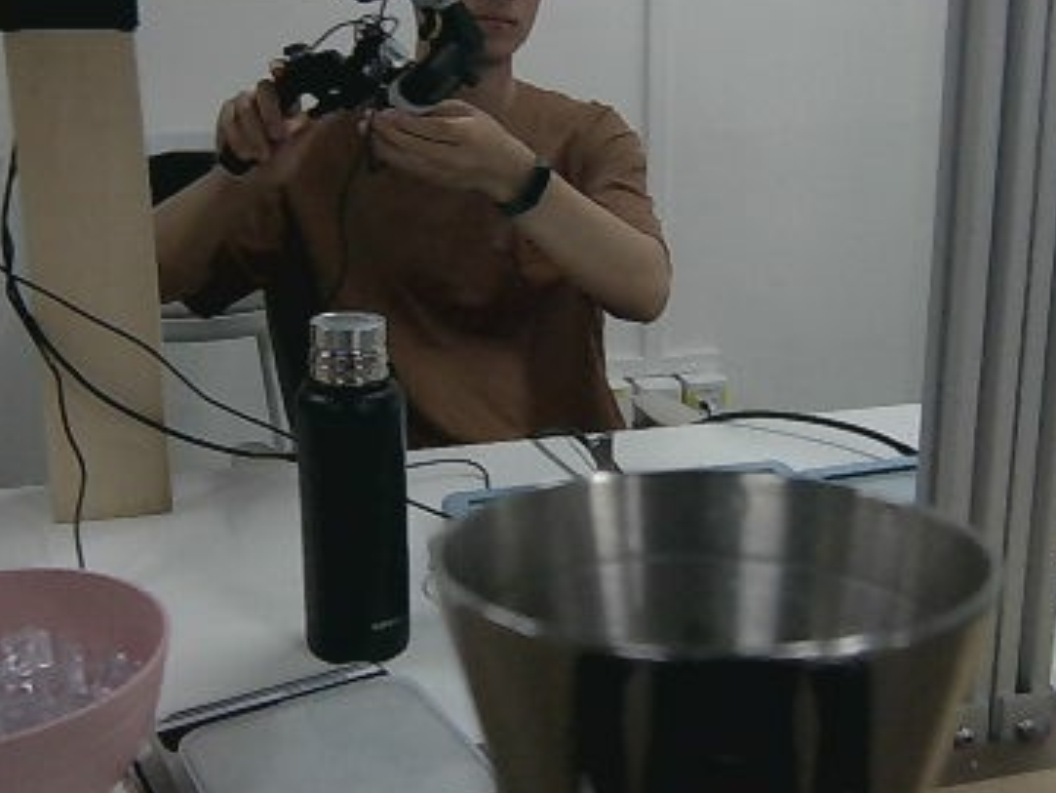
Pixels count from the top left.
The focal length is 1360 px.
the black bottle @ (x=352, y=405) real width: 0.066m
